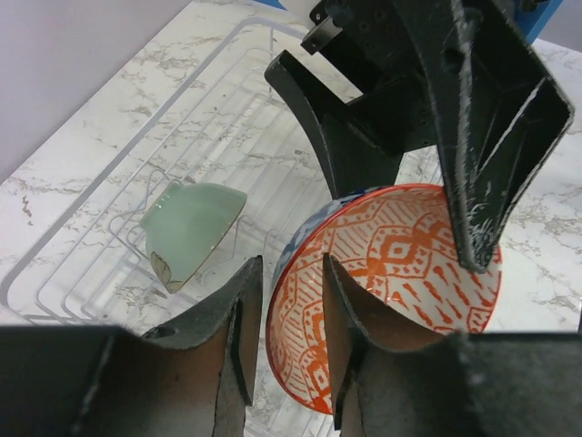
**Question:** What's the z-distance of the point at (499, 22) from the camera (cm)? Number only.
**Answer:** 12.9

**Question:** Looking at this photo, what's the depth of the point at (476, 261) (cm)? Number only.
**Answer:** 13.6

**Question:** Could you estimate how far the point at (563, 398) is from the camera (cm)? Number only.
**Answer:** 3.1

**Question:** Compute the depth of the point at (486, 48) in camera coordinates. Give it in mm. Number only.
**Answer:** 138

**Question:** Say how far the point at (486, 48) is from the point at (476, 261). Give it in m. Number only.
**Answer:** 0.083

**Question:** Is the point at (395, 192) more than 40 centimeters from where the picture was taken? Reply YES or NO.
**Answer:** NO

